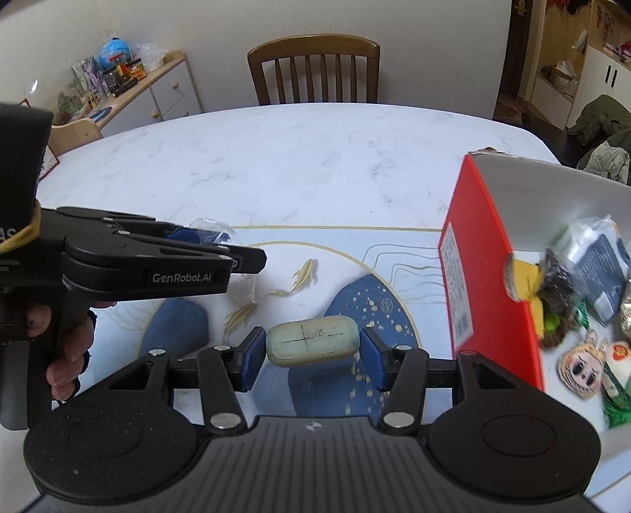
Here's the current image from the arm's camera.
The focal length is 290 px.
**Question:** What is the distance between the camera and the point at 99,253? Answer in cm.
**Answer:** 9.2 centimetres

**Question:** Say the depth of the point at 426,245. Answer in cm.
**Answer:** 27.1 centimetres

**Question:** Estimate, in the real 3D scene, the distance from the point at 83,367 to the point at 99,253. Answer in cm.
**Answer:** 9.7 centimetres

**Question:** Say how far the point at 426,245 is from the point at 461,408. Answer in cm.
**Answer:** 23.2 centimetres

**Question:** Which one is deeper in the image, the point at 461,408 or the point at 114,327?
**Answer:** the point at 114,327

